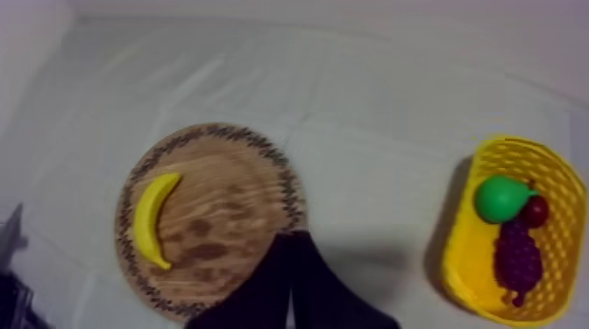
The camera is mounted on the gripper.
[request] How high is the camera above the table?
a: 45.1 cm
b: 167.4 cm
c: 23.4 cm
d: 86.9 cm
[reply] a
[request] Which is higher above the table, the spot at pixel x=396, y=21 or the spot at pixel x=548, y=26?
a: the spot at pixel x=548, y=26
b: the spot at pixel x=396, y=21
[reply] a
